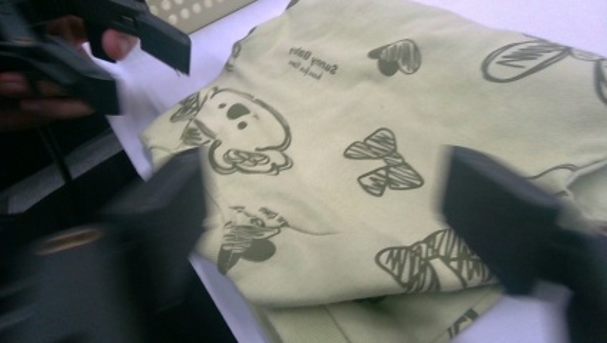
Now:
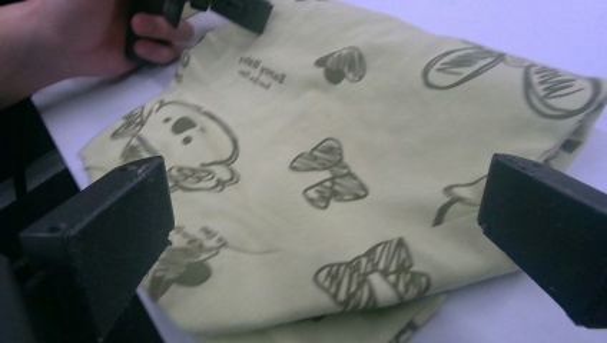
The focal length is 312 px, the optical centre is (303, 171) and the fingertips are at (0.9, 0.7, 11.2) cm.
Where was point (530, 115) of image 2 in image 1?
[601, 109]
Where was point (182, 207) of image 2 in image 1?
[241, 188]
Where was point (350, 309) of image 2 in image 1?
[413, 291]
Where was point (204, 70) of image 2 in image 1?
[254, 60]
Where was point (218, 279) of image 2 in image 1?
[282, 255]
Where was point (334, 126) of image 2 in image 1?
[387, 117]
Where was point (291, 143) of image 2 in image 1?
[344, 132]
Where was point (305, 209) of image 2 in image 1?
[361, 195]
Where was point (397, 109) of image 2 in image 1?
[453, 101]
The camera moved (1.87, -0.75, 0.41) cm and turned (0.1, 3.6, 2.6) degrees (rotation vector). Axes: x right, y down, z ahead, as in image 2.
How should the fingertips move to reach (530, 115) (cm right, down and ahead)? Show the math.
In image 1: (601, 109)
Lens distortion: small
Corrected for the turn = (601, 109) rotated by (-0.1, -3.6, -2.6) degrees = (563, 101)
Shift in x = 563 − 530 = 33 px
Pixels from centre = 563 − 303 = 260 px
Depth = (focal length × move right − pixels from centre × move ahead) ÷ shift = (312 × 1.87 − 260 × 0.41) ÷ 33 = (583.44 − 106.6) ÷ 33 = 476.84 ÷ 33 = 14.4 cm
Right of the camera = (x − centre x) × depth ÷ focal length = (530 − 303) × 14.4 ÷ 312 = 10.5 cm
Down from the camera = (y − centre y) × depth ÷ focal length = (115 − 171) × 14.4 ÷ 312 = -2.6 cm
Offset = (right, down, depth) − fingertips = (10.5, -2.6, 14.4) − (0.9, 0.7, 11.2) = (9.6, -3.3, 3.2) cm
Between the fingers? no
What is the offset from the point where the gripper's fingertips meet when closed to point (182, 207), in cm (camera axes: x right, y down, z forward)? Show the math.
In image 1: (241, 188)
Lens distortion: small
Corrected for the turn = (241, 188) rotated by (-0.1, -3.6, -2.6) degrees = (221, 192)
Shift in x = 221 − 182 = 39 px
Pixels from centre = 221 − 303 = -82 px
Depth = (focal length × move right − pixels from centre × move ahead) ÷ shift = (312 × 1.87 − (-82) × 0.41) ÷ 39 = (583.44 − (-33.62)) ÷ 39 = 617.06 ÷ 39 = 15.8 cm
Right of the camera = (x − centre x) × depth ÷ focal length = (182 − 303) × 15.8 ÷ 312 = -6.1 cm
Down from the camera = (y − centre y) × depth ÷ focal length = (207 − 171) × 15.8 ÷ 312 = 1.8 cm
Offset = (right, down, depth) − fingertips = (-6.1, 1.8, 15.8) − (0.9, 0.7, 11.2) = (-7.0, 1.1, 4.6) cm
Between the fingers? no
